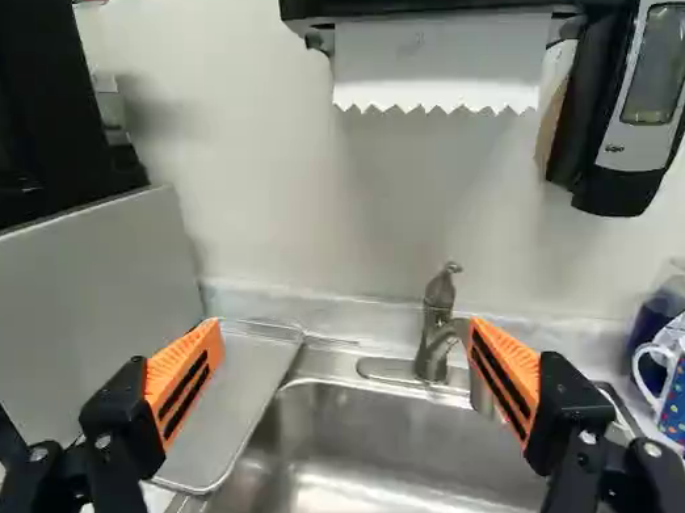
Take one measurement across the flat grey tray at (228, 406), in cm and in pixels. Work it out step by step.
Real span ≈ 29.9 cm
Opposite edges: (189, 494), (260, 336)
Apparent span = √((260 - 189)² + (494 - 336)²) = 173 px
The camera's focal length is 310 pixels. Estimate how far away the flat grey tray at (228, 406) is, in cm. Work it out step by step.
Depth = focal length × real span / apparent span = 310 × 29.9 / 173 = 53.6 cm
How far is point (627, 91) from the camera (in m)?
0.35
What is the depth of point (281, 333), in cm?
65.9
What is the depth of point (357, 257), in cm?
62.1
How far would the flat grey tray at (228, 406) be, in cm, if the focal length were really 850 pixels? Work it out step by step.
Depth = focal length × real span / apparent span = 850 × 29.9 / 173 = 146.9 cm
